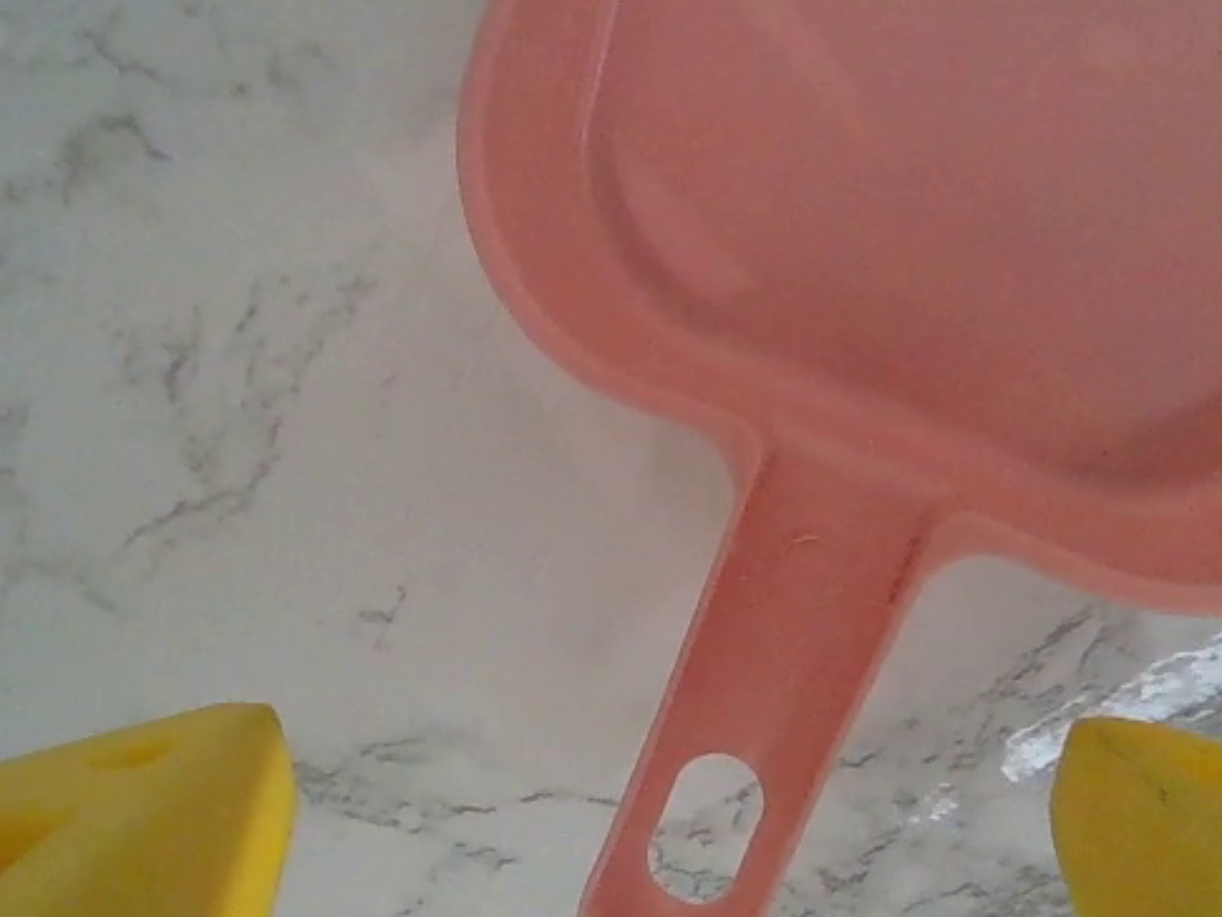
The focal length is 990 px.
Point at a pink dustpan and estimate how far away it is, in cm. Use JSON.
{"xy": [1016, 195], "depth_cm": 14.6}
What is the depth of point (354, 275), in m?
0.176
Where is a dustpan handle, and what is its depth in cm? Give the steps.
Pixel: (822, 563)
Edge pixels: (660, 705), (828, 774)
Size in pixels = sqrt((828 - 660)**2 + (774 - 705)**2) = 182 px
Physical size ~ 2.5 cm
Distance from the camera = focal length * physical size / size in pixels = 990 * 2.5 / 182 = 13.6 cm
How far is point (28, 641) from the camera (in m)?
0.214
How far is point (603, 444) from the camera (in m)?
0.171
